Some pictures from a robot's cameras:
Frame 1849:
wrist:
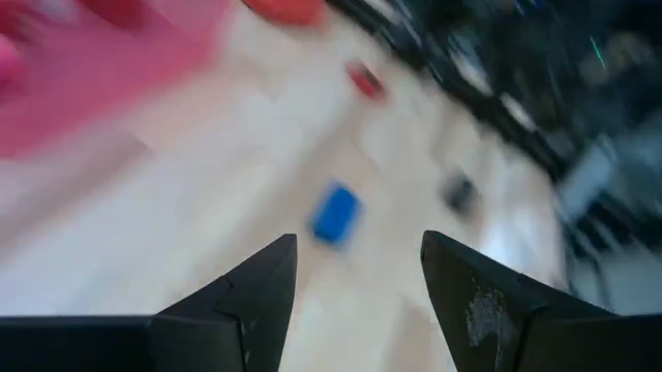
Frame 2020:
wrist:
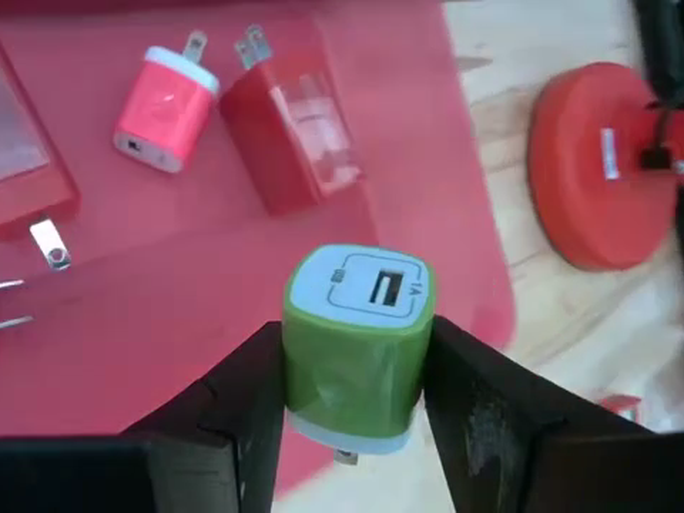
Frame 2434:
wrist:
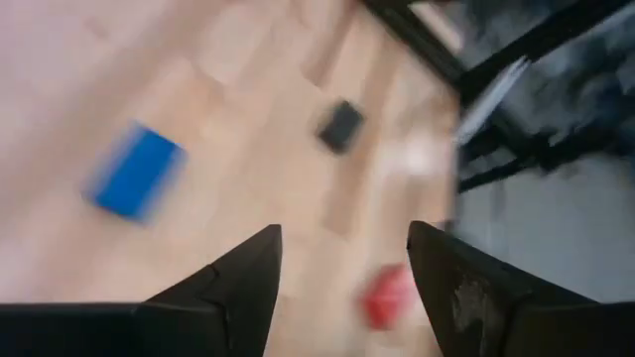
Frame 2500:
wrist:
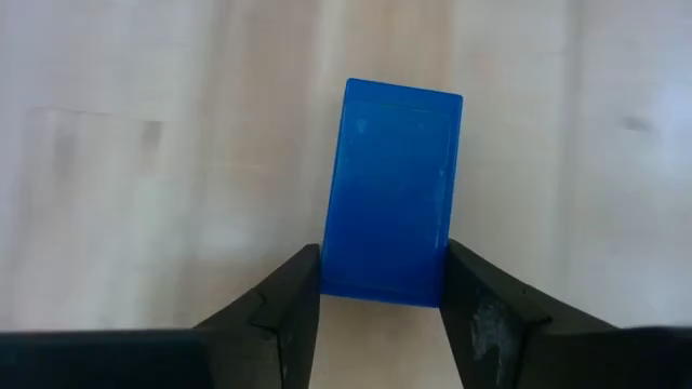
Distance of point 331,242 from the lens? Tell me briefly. 0.099 m from the camera.
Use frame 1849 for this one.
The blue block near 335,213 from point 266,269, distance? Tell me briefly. Best guess: 0.257 m.
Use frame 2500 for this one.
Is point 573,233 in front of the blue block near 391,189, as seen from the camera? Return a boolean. False
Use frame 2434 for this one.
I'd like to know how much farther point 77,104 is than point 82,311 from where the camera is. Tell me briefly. Around 0.194 m, I think.
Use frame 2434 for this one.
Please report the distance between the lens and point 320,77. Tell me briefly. Roughly 0.394 m.
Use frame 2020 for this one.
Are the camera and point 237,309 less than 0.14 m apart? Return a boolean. False
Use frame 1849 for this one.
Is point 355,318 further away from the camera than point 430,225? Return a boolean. False
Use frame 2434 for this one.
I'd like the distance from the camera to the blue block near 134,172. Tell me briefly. The depth is 0.220 m.
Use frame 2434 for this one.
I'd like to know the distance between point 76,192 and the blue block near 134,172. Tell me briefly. Best guess: 0.037 m.
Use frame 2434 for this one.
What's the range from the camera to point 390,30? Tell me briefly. The depth is 0.538 m.
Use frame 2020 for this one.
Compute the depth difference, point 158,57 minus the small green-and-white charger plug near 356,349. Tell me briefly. Point 158,57 is farther by 0.074 m.
